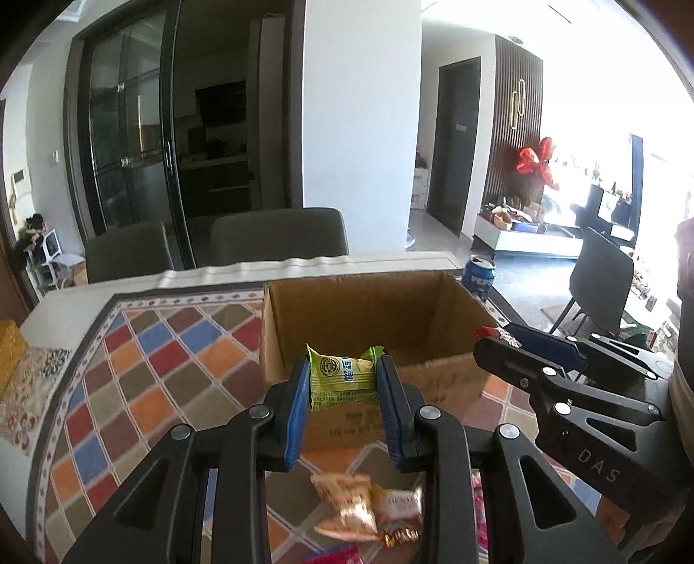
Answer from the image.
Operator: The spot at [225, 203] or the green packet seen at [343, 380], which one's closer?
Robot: Looks like the green packet seen at [343, 380].
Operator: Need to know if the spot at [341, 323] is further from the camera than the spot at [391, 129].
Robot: No
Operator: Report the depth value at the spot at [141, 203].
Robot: Maybe 1226 mm.
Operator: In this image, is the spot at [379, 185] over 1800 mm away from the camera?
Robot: No
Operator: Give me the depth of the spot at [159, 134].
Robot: Estimated at 1051 mm.
